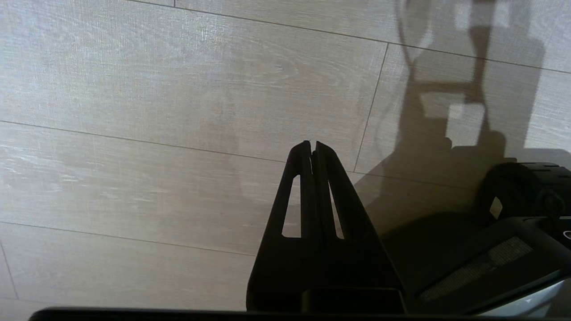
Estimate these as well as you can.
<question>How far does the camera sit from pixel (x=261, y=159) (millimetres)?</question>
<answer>464</answer>
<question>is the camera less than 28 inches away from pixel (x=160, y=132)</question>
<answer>yep</answer>
